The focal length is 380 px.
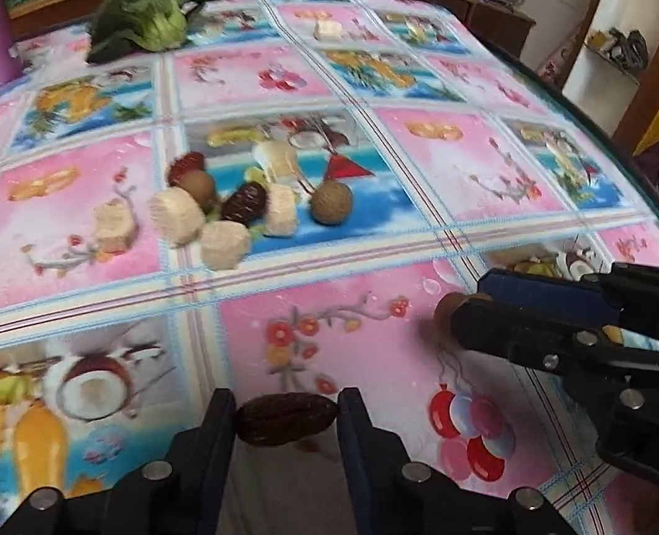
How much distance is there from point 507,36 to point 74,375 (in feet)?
5.92

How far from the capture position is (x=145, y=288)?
6.27 inches

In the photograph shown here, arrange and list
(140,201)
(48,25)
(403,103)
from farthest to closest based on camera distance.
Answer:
(48,25) > (403,103) > (140,201)

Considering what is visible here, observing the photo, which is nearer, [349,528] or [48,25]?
[349,528]

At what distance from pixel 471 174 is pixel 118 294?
238mm

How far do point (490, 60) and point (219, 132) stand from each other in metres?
0.45

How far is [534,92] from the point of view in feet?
1.43

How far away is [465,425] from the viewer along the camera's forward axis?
14.3 cm

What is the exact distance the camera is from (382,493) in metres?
0.07

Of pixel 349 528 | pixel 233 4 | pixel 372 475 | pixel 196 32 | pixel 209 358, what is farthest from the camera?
pixel 233 4

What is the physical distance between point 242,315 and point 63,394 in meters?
0.09

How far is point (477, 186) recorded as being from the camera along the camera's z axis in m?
0.25

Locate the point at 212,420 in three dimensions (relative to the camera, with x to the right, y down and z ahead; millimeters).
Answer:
(-31, 42, 95)

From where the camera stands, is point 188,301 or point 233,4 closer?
point 188,301

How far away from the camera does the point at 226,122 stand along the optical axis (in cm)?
24.8

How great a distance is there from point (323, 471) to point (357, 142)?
0.680ft

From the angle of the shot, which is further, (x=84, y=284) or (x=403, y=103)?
(x=403, y=103)

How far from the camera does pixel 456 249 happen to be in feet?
0.68

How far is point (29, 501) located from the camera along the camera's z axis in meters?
0.05

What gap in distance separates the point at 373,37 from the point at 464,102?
0.17 metres

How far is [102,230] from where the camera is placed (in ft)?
0.53

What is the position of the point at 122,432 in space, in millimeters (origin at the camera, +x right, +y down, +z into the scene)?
(-77, 61, 118)

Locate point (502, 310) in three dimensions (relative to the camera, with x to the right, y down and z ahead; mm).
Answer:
(57, 13, 116)
